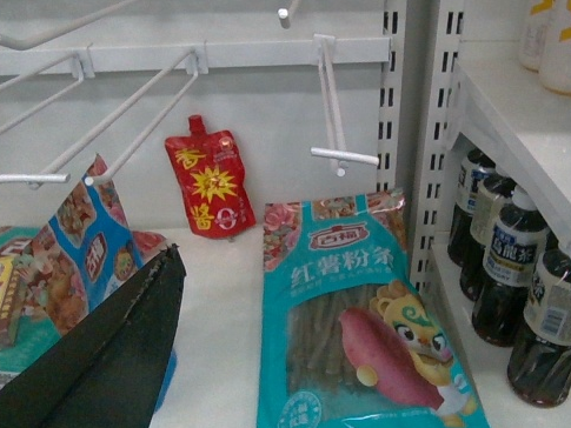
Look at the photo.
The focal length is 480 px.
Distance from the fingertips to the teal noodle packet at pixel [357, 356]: 14.9 inches.
